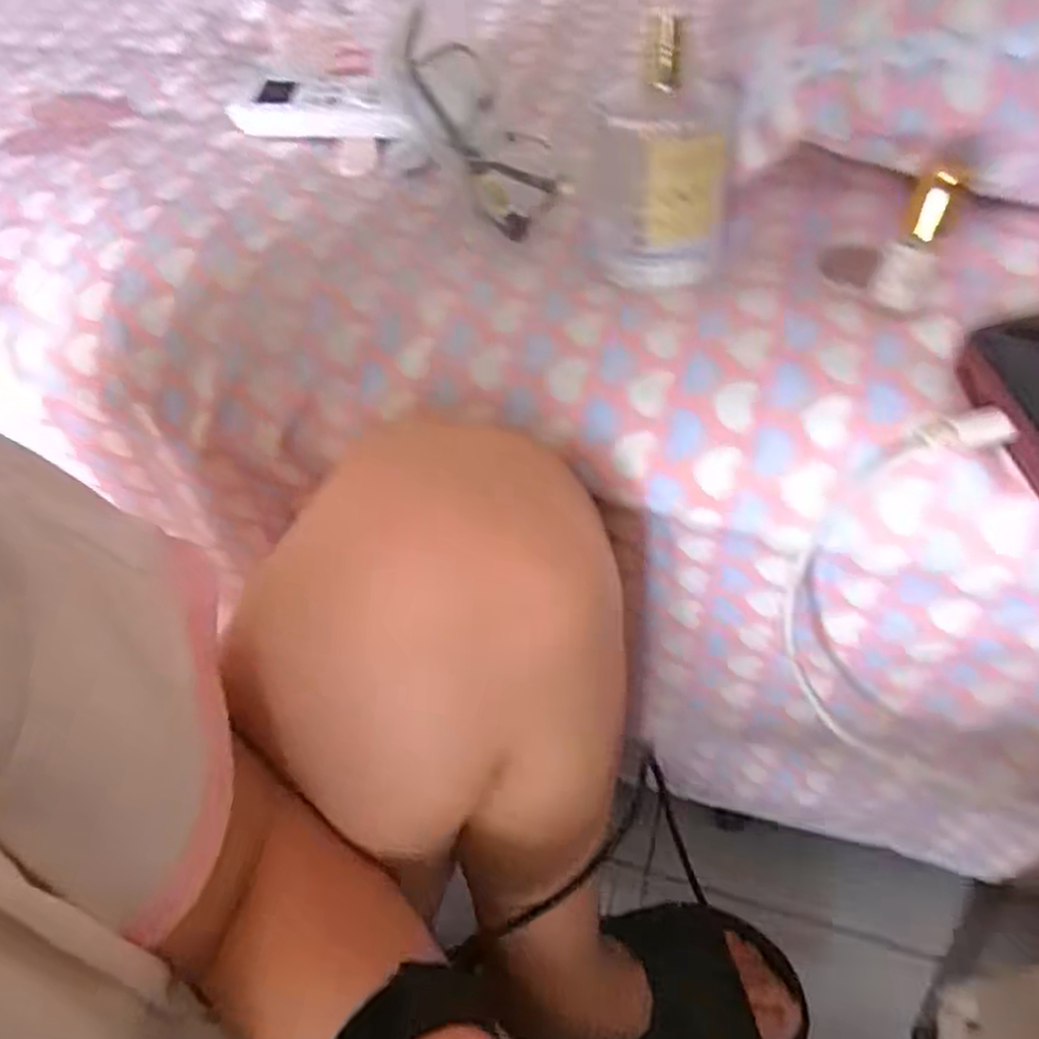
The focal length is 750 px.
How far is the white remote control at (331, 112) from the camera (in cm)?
38.5
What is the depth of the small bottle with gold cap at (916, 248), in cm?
26.6
